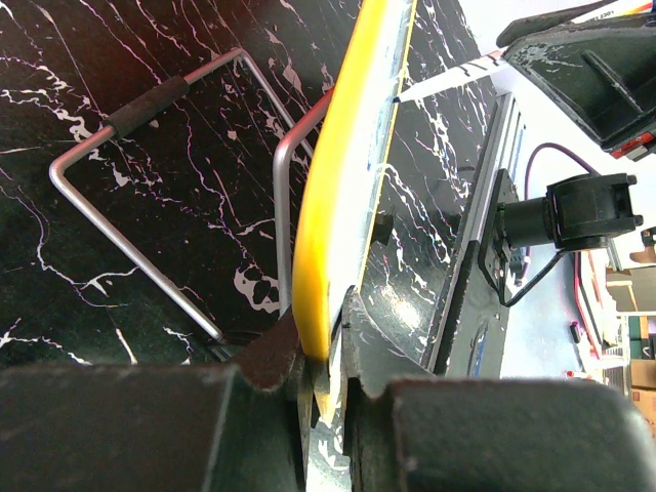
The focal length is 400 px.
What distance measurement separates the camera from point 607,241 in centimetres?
45.7

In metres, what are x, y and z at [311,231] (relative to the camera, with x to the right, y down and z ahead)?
(-0.003, -0.003, 0.072)

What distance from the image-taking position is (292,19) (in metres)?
0.301

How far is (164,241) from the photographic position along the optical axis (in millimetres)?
203

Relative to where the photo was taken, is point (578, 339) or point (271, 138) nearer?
point (271, 138)

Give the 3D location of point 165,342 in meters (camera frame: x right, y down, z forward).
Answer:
(-0.081, 0.046, 0.196)

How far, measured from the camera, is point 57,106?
176 millimetres

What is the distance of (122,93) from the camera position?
198 millimetres

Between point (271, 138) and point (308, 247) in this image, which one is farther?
point (271, 138)

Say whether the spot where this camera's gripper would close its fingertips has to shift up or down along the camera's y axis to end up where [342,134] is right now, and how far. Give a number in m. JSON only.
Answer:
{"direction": "up", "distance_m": 0.040}

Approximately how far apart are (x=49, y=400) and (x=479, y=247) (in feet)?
1.639

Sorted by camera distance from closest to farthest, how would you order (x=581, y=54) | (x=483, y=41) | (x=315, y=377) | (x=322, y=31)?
(x=315, y=377), (x=581, y=54), (x=322, y=31), (x=483, y=41)

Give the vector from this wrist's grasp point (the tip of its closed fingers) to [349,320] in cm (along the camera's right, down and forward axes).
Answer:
(0.8, 0.2, -2.8)

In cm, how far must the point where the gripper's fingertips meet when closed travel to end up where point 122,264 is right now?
10.3

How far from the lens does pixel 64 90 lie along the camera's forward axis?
7.03 inches

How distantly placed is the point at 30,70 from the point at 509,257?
0.544 m

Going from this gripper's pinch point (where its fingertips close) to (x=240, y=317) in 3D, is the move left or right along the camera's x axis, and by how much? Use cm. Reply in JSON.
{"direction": "left", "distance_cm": 5.0}

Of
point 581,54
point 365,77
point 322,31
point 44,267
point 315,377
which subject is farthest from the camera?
point 322,31

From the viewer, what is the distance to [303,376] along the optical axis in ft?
0.313

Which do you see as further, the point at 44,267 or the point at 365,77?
the point at 44,267

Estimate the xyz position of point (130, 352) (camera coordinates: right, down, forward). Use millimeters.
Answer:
(-92, 47, 184)

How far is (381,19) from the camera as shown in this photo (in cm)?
7.9

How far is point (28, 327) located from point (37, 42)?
123mm

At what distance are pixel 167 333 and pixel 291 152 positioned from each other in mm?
145

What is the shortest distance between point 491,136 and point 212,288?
540 mm

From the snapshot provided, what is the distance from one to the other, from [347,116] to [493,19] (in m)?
0.695

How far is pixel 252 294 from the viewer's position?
23.9 cm
